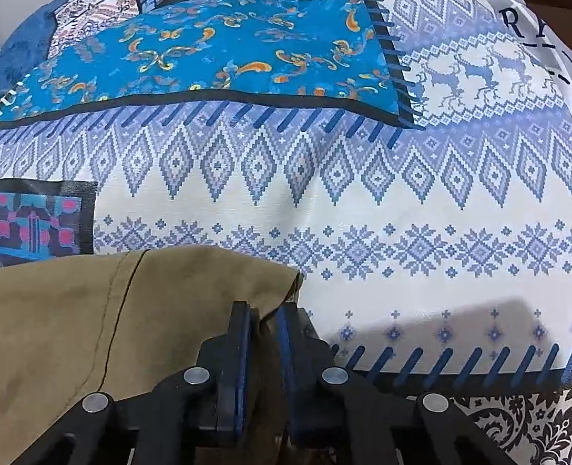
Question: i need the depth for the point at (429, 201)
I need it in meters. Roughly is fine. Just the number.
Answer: 0.12

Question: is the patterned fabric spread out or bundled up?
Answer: it's spread out.

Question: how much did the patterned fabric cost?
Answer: can't tell from the photo.

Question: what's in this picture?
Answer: a close-up of a dark gripper at a piece of plain tan or olive cloth, lying on patterned blue and white fabric.

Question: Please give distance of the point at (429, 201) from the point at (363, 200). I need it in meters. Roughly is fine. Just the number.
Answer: 0.03

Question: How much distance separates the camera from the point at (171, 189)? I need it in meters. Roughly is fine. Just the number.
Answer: 0.12

